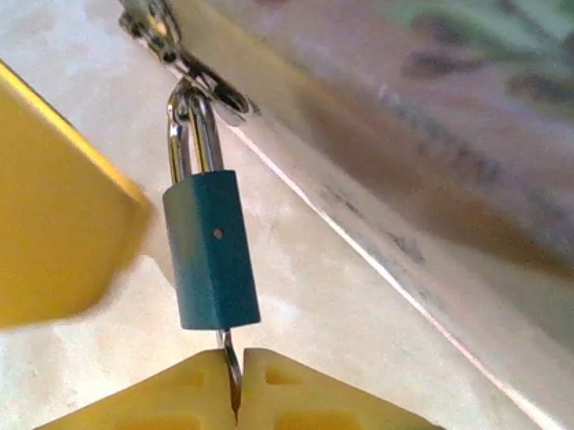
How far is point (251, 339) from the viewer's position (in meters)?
0.131

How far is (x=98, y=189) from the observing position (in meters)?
0.061

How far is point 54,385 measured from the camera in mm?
144

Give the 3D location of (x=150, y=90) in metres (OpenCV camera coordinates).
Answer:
(-0.047, -0.043, 0.183)

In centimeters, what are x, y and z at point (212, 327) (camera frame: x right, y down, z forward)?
(-1.2, 1.8, 8.6)

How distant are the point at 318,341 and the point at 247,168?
5.3 cm

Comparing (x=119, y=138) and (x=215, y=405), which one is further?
(x=119, y=138)

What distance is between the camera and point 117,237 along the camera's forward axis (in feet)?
0.211

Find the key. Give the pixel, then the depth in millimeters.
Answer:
(230, 360), 87 millimeters

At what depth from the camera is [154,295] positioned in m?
0.146

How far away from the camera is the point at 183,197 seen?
0.289 ft

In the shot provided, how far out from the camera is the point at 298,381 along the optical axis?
81 millimetres

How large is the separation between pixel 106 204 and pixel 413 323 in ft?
0.261

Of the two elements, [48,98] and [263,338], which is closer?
[263,338]

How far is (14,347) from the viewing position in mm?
154

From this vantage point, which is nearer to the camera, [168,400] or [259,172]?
[168,400]

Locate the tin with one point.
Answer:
(406, 4)

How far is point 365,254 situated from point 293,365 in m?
0.050

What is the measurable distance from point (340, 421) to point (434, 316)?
5.0 cm
